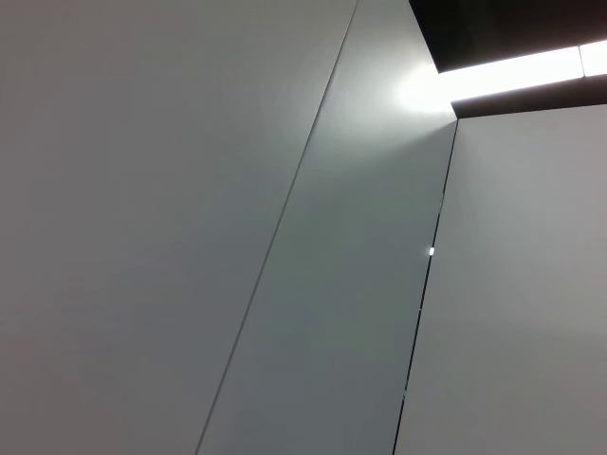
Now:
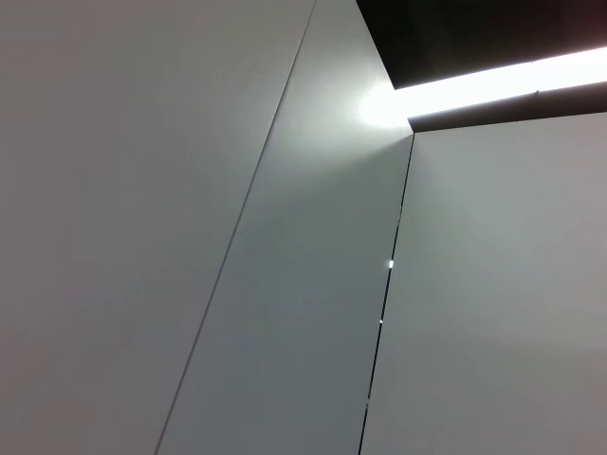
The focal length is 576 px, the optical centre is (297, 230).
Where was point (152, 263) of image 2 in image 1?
[202, 248]
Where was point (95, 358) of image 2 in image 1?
[149, 339]
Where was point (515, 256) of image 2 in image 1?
[560, 247]
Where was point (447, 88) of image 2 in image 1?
[490, 72]
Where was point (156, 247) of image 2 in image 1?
[206, 233]
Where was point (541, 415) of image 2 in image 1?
[582, 408]
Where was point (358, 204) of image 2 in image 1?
[400, 191]
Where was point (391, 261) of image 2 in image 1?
[431, 248]
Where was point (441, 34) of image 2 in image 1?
[486, 16]
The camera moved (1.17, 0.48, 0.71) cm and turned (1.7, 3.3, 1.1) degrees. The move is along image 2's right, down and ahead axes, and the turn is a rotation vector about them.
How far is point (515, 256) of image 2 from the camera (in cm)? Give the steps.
In image 1: (560, 247)
Lens distortion: small
With the camera's turn undone = (560, 247) rotated by (-1.7, -3.3, -1.1) degrees = (522, 259)
Parallax in x = 522 - 515 = 7 px, too small to triangulate
Estimated depth ≈ 90.1 cm
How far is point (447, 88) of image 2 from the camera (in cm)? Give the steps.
In image 1: (490, 72)
Lens distortion: small
With the camera's turn undone = (490, 72) rotated by (-1.7, -3.3, -1.1) degrees = (450, 90)
Parallax in x = 450 - 447 = 3 px, too small to triangulate
Estimated depth ≈ 232.0 cm
